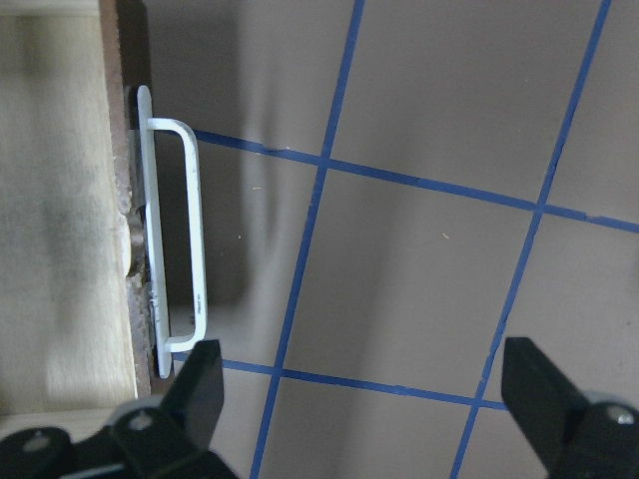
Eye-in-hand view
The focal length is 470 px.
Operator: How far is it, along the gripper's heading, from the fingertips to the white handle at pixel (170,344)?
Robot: 161 mm
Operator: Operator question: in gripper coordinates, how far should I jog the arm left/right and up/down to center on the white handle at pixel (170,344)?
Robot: Left 128 mm, down 73 mm
